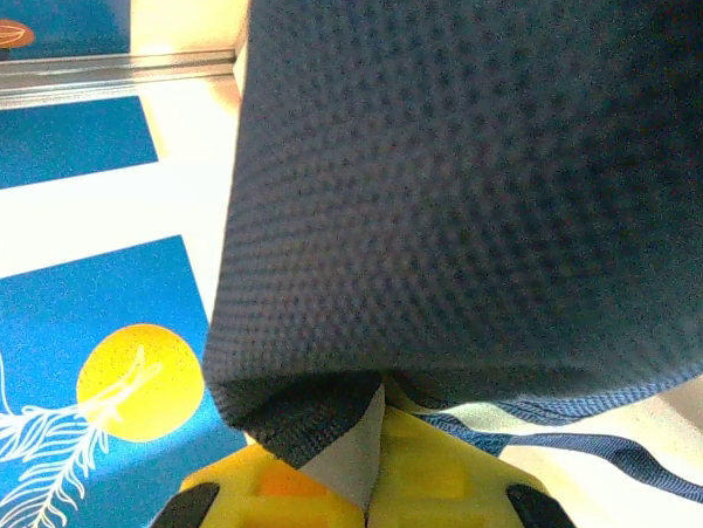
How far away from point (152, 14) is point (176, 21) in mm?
32

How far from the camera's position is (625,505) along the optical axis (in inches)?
10.61

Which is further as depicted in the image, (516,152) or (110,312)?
(110,312)

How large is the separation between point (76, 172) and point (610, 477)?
67.7 centimetres

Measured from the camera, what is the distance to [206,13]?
571mm

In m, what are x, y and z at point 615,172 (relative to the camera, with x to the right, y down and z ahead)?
(0.026, -0.009, 0.044)

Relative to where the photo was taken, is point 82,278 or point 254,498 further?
point 82,278

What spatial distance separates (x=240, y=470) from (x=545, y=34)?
0.067 metres

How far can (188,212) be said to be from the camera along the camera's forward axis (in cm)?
68.0

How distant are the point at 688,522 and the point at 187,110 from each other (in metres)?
0.717

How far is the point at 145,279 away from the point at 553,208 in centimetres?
67.7

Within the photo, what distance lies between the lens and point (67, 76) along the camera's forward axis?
0.597 meters

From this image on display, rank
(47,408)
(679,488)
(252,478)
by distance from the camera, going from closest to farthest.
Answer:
(252,478), (679,488), (47,408)

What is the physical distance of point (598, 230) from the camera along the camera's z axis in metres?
0.047

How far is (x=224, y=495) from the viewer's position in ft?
0.200

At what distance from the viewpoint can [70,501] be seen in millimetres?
589

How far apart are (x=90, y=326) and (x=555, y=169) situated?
684 millimetres

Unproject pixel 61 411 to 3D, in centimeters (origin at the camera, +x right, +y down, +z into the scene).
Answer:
(-37.6, 19.1, 59.2)

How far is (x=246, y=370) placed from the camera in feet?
0.222

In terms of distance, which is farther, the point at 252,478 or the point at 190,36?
the point at 190,36

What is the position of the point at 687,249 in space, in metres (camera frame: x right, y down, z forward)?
(0.034, -0.001, 0.046)

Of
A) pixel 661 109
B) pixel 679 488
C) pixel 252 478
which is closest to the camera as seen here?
pixel 661 109

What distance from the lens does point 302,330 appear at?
6.2 cm
